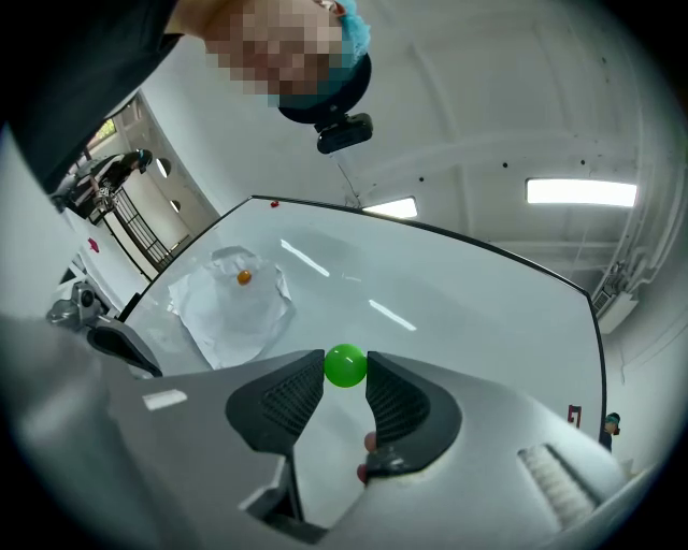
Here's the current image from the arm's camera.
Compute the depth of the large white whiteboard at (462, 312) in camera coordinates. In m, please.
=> 0.219 m.
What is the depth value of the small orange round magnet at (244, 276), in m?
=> 0.299 m.
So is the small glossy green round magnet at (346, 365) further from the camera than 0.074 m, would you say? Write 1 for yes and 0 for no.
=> 1
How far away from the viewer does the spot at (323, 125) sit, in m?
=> 0.211 m.
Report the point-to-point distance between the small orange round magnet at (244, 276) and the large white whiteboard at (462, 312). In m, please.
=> 0.403 m.
